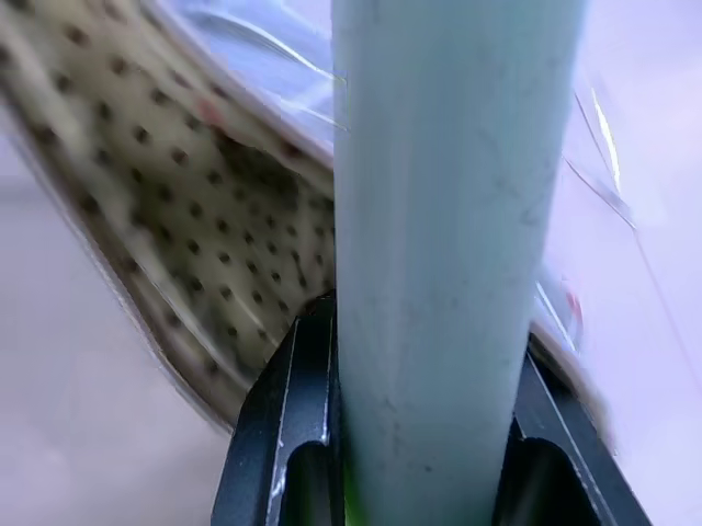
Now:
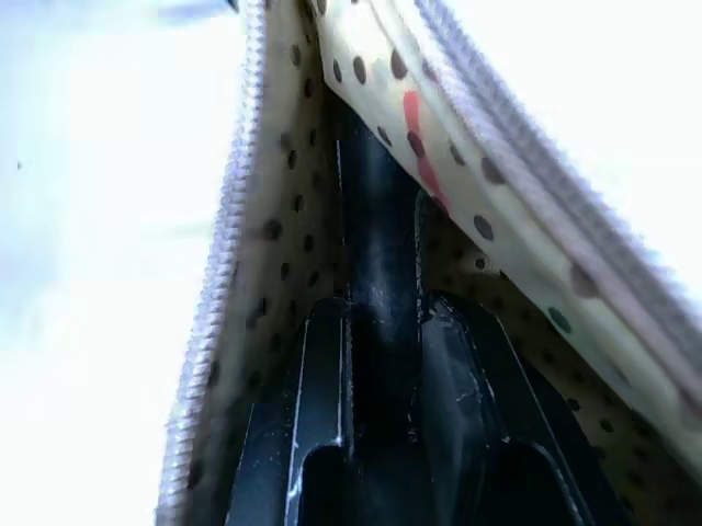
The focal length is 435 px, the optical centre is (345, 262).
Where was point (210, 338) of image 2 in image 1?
moved
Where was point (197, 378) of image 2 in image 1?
moved
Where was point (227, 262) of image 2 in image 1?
moved
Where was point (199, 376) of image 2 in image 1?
moved
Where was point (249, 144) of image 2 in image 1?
moved
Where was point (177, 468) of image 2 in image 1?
moved
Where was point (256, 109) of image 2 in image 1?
moved
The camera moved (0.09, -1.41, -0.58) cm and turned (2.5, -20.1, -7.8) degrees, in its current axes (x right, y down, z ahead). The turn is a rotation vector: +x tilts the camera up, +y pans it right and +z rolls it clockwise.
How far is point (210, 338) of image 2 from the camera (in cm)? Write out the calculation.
Match in image 1: it moved, so can't triangulate
Estimated depth ≈ 5.6 cm
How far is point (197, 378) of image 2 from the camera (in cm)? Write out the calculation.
Match in image 1: it moved, so can't triangulate
Estimated depth ≈ 5.6 cm
